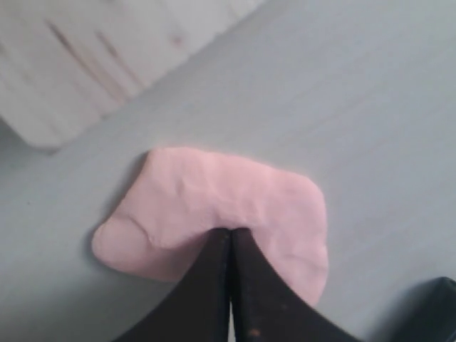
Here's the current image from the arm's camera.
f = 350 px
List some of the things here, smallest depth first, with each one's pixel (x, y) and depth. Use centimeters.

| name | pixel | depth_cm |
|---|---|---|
| pink cloth | [179, 194] | 11.2 |
| black plastic object | [434, 320] | 13.5 |

